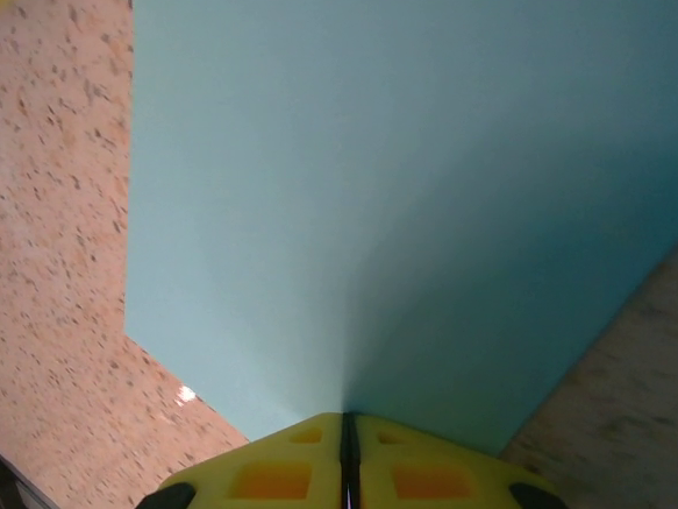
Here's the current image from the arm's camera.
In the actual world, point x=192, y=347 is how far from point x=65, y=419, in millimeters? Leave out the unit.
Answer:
116
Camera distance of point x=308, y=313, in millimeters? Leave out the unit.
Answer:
88
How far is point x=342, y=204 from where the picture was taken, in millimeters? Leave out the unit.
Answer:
75
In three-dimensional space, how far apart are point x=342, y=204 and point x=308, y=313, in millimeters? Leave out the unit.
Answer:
24
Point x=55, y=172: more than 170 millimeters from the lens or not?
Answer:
nope
